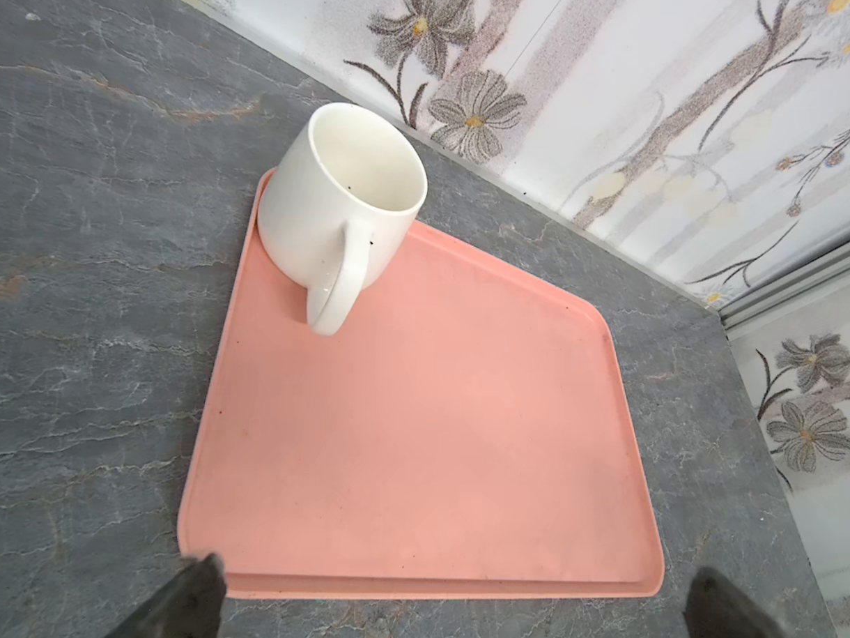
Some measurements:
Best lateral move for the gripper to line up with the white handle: left.
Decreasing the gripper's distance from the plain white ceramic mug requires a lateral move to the left.
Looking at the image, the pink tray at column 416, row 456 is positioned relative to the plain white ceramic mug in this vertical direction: down.
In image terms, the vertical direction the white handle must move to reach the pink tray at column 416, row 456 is down.
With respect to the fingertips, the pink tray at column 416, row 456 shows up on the left side of the frame.
